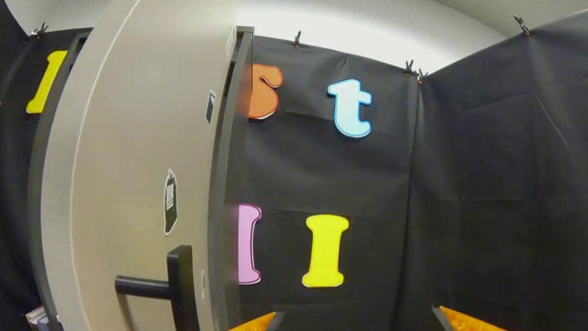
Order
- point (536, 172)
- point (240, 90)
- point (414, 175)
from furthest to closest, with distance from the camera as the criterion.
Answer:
point (414, 175) → point (536, 172) → point (240, 90)

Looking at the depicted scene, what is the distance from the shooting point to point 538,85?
1.833ft

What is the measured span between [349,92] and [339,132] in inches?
7.14

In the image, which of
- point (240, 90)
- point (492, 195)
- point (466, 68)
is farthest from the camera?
point (466, 68)

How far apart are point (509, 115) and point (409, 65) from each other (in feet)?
2.008

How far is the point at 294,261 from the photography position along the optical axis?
87.7cm

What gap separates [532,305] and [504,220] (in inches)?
10.68

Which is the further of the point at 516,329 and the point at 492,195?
the point at 492,195

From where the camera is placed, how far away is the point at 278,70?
3.156 ft

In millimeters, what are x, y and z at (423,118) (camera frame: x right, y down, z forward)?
(479, -207, 1016)

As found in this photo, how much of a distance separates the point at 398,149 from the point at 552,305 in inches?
30.75

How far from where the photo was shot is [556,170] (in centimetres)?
48.7

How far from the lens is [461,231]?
2.437 feet

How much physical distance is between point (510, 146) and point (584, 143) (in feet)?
0.747

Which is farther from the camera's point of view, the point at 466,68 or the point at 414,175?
the point at 414,175

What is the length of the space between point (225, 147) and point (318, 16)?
121.1cm

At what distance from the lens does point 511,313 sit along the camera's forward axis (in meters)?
0.496

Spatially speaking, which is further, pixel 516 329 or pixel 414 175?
pixel 414 175

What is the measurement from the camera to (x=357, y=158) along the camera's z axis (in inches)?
38.60

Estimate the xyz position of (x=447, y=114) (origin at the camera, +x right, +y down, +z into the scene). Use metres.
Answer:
(0.517, -0.210, 0.899)

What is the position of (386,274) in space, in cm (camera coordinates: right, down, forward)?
(31.3, 43.6, 93.4)

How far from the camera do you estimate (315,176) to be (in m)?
0.934

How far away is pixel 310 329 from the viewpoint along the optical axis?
2.786ft
